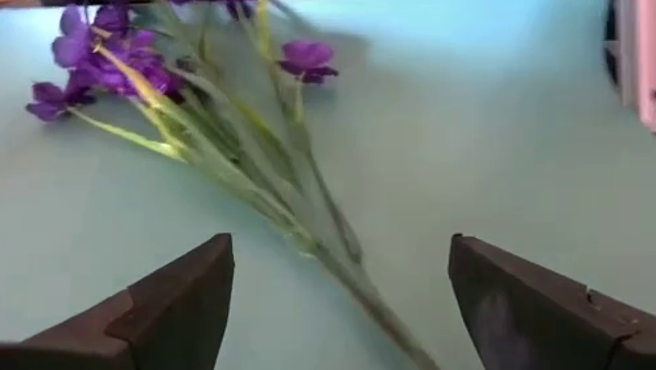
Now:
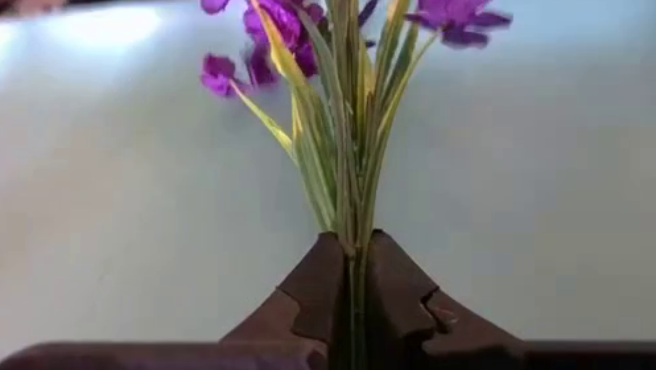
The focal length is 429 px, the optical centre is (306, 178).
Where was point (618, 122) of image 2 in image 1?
[551, 141]
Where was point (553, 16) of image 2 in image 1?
[497, 58]
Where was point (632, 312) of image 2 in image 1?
hidden
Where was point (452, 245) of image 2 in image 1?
[380, 233]
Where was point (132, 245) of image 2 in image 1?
[45, 217]
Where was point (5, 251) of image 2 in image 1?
out of view
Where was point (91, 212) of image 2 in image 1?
[10, 186]
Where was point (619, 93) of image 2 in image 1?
[553, 119]
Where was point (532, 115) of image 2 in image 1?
[472, 131]
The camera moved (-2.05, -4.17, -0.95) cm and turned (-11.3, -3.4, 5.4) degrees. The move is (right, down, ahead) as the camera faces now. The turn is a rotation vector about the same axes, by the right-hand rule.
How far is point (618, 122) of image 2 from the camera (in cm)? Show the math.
Same point in image 1: (551, 141)
Lens distortion: small
Without the rotation = (551, 141) rotated by (11.3, 3.4, -5.4) degrees = (589, 23)
Parallax in y = 23 − 122 = -99 px
Pixels from centre = 23 − 178 = -155 px
Depth = (focal length × move down − pixels from centre × move ahead) / parallax = (429 × (-4.17) − (-155) × (-0.95)) / (-99) = (-1788.93 − 147.25) / (-99) = -1936.18 / (-99) = 19.6 cm
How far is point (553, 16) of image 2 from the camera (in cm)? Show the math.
Same point in image 1: (497, 58)
Lens distortion: small
Without the rotation = (497, 58) rotated by (11.3, 3.4, -5.4) degrees = (529, -67)
Parallax in y = -67 − 16 = -83 px
Pixels from centre = -67 − 178 = -245 px
Depth = (focal length × move down − pixels from centre × move ahead) / parallax = (429 × (-4.17) − (-245) × (-0.95)) / (-83) = (-1788.93 − 232.75) / (-83) = -2021.68 / (-83) = 24.4 cm
